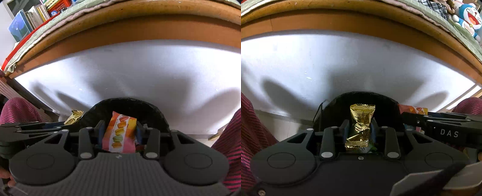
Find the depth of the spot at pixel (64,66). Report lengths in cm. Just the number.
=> 28.9
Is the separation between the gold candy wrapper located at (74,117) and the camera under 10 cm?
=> No
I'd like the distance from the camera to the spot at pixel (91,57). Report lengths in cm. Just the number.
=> 23.5
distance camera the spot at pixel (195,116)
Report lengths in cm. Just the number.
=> 31.6
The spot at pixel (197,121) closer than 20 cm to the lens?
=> No
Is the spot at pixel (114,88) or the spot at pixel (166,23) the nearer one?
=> spot at pixel (166,23)
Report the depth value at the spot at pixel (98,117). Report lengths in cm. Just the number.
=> 34.5
